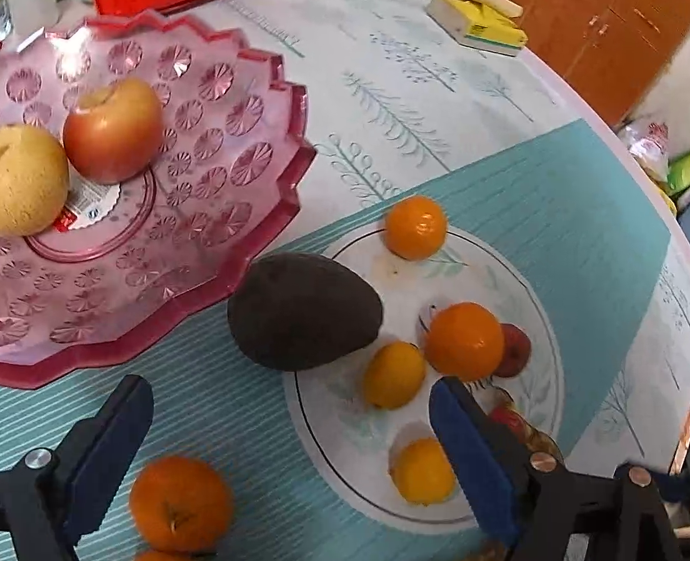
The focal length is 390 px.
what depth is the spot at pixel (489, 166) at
333 millimetres

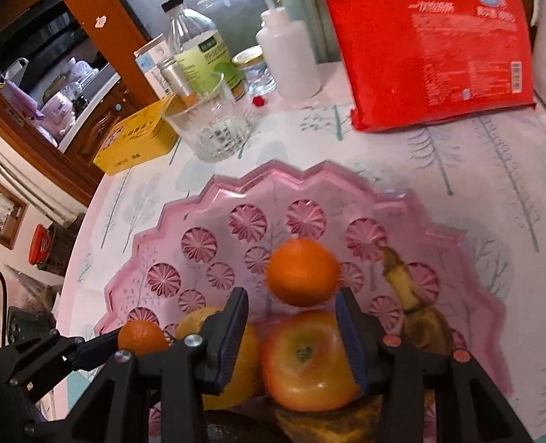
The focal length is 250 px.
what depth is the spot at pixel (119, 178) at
377 millimetres

